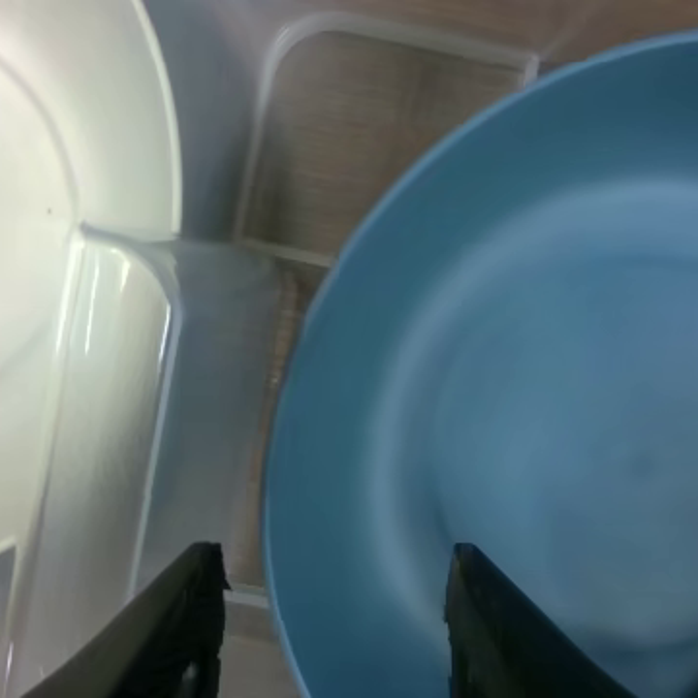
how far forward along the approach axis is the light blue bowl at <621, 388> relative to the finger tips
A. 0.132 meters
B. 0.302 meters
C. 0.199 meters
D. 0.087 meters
D. 0.087 meters
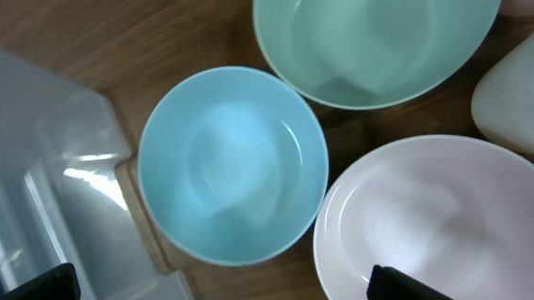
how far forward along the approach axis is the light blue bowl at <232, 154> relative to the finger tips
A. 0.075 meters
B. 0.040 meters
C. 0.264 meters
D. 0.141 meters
D. 0.141 meters
